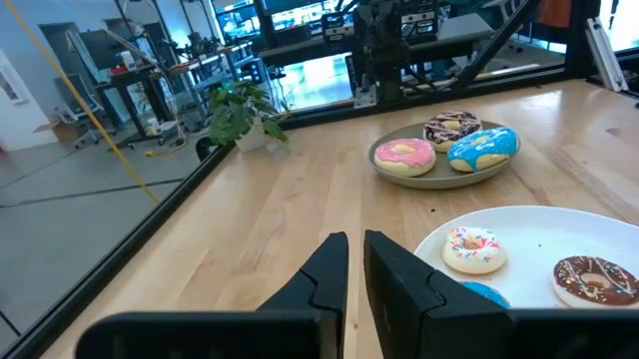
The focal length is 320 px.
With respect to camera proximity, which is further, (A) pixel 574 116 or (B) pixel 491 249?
(A) pixel 574 116

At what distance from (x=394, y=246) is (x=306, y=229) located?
31.8cm

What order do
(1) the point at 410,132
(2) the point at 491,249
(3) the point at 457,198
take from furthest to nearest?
(1) the point at 410,132 → (3) the point at 457,198 → (2) the point at 491,249

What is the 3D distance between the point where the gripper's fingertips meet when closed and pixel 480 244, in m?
0.219

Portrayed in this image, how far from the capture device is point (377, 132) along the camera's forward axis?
0.633 m

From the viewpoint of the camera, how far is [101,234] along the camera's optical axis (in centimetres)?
220.7

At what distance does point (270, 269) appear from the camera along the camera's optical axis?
0.354m

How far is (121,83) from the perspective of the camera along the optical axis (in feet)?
10.913

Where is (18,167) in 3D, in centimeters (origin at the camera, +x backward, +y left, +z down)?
(-393.5, 373.5, -19.6)

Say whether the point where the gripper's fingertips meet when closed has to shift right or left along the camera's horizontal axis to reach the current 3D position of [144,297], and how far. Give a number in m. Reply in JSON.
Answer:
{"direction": "left", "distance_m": 0.211}

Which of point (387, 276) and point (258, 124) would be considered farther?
point (258, 124)

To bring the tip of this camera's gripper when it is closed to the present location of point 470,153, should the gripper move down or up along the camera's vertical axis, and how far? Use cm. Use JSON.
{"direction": "up", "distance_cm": 5.6}

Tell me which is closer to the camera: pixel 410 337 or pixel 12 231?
pixel 410 337

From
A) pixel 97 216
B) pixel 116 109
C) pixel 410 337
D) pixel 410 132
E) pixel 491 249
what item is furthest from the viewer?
pixel 116 109

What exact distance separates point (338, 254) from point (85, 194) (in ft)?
11.903

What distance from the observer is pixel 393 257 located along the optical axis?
82mm

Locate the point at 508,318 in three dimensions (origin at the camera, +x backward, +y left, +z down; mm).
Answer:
(-35, -20, 15)

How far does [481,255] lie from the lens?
0.893 ft

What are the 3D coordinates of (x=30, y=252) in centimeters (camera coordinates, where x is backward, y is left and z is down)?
(-221.8, 202.2, 48.5)

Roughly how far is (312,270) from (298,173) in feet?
1.585

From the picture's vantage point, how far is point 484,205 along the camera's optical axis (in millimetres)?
363

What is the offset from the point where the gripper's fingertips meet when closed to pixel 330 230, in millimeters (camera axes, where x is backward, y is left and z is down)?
(-279, -1, 39)

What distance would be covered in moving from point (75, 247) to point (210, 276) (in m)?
2.350

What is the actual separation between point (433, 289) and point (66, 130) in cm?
531.3

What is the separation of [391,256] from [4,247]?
3318mm

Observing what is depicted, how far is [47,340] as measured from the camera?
0.327 m

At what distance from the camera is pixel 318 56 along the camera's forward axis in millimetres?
1168
